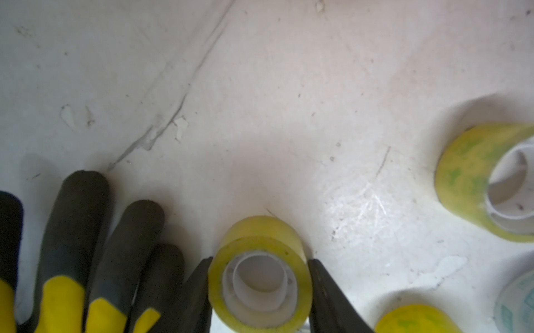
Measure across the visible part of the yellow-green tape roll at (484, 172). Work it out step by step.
True size: about 3.8 cm
Edges: (484, 124), (484, 228)
Size in pixels = 228 - 124 = 104 px
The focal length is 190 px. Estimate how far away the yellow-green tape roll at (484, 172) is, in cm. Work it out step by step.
Depth = focal length * true size / size in pixels = 190 * 3.8 / 104 = 6.9 cm
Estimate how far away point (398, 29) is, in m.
0.075
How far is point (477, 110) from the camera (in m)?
0.079
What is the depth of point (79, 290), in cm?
7.9
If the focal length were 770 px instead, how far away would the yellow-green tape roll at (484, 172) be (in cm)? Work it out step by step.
Depth = focal length * true size / size in pixels = 770 * 3.8 / 104 = 28.1 cm
